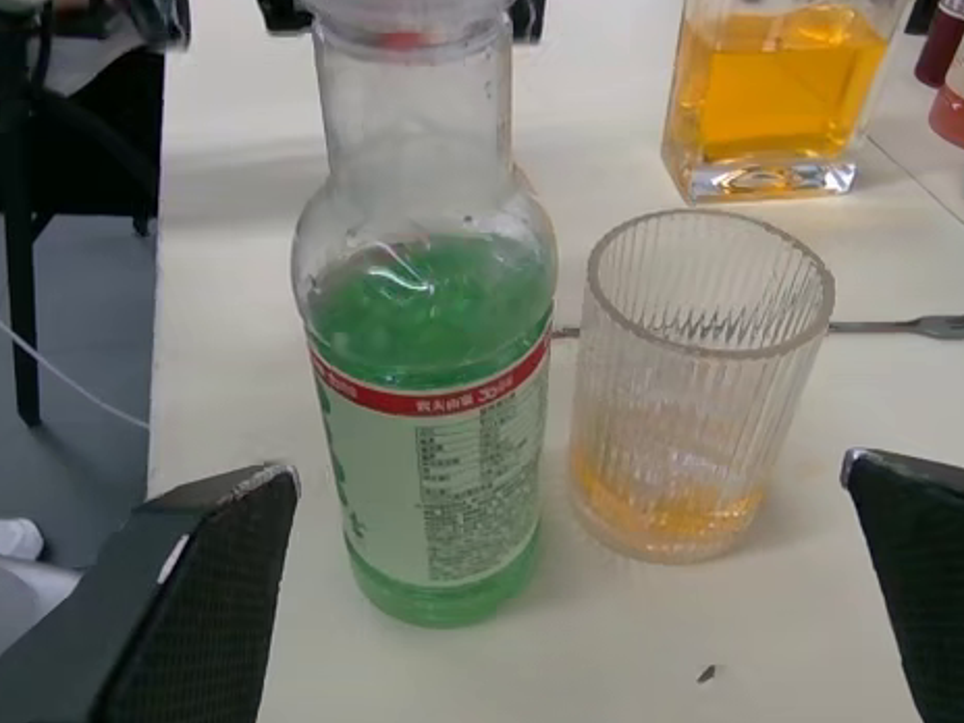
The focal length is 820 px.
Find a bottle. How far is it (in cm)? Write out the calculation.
Position in the image: (424, 250)
Opposite edges: (293, 279), (553, 279)
Span in the image = 553 - 293 = 260 px
True span: about 5.7 cm
Distance from the camera = focal length * true span / span in the image = 820 * 5.7 / 260 = 18.0 cm
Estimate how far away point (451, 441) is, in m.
0.193
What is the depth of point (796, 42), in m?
0.368
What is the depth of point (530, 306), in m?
0.182
